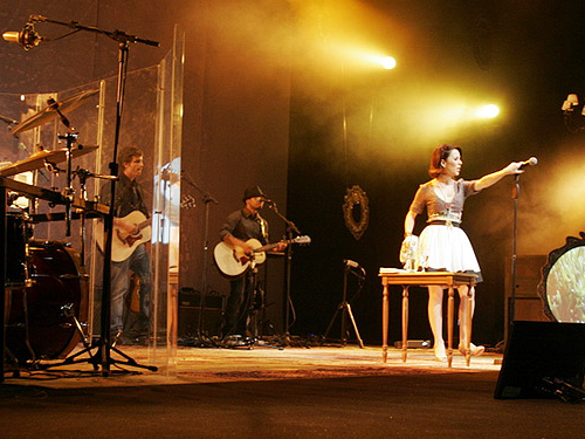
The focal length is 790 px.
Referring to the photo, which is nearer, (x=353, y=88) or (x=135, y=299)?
(x=135, y=299)

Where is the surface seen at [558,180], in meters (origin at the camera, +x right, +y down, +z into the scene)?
(3.42, -0.50, 10.10)

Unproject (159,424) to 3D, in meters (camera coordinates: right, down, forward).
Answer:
(-0.39, 0.60, 2.30)

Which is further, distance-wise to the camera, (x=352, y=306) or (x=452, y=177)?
(x=352, y=306)

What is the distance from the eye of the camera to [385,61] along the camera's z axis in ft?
34.5

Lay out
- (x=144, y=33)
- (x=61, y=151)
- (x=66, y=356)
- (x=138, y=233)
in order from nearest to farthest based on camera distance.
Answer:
(x=61, y=151) < (x=66, y=356) < (x=138, y=233) < (x=144, y=33)

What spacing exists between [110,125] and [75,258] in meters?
1.26

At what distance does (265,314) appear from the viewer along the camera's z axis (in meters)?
10.8

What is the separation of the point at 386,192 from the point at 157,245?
6.24m

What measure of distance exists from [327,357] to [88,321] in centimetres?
226

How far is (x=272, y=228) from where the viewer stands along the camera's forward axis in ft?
36.8

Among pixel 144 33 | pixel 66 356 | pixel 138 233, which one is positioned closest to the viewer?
pixel 66 356

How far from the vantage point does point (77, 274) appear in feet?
15.3

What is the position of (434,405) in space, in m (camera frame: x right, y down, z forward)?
(0.54, 0.71, 3.00)

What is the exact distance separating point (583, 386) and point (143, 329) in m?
3.42

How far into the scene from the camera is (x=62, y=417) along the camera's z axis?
7.90 ft

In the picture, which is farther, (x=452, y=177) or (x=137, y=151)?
(x=452, y=177)

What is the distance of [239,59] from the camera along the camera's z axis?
10.7m

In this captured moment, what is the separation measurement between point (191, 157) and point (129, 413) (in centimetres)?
769

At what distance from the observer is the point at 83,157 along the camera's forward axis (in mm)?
5752

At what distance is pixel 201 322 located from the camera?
9115mm

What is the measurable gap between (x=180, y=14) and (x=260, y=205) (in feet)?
8.85

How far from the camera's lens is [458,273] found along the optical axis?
551 centimetres
